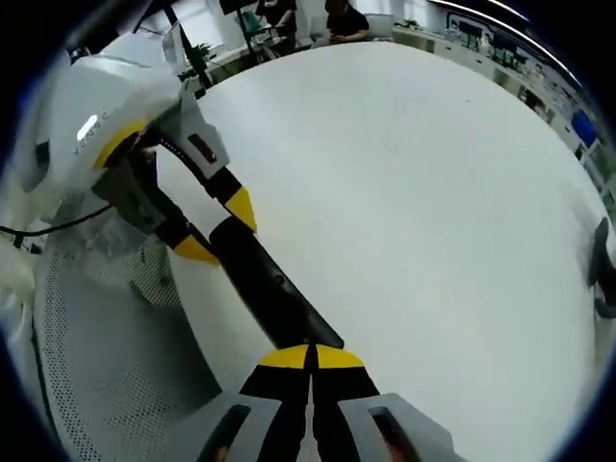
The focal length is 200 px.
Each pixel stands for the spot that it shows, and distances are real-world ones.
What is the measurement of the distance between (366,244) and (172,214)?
157 millimetres

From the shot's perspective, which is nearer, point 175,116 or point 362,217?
point 175,116

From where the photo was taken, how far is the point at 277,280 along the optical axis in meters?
0.155

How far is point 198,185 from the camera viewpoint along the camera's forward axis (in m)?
0.233

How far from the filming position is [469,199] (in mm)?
159

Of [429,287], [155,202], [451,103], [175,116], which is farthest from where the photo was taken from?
[451,103]

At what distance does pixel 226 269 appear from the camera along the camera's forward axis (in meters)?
0.165

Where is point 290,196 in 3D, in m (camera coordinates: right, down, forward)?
(-0.019, -0.050, 0.195)

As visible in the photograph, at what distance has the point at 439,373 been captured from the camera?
108 millimetres

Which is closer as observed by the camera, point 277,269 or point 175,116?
point 175,116

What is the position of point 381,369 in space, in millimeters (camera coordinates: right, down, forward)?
(52, 87, 120)

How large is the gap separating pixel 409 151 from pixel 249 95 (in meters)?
0.370

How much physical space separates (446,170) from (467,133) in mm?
124

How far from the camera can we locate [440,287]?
0.135 m

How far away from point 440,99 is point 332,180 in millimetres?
312

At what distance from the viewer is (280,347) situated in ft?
0.440

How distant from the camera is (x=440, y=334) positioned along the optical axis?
12.1 centimetres

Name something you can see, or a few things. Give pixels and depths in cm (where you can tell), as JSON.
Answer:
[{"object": "remote", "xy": [274, 289], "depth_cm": 15.3}, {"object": "mesh chair", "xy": [96, 327]}]
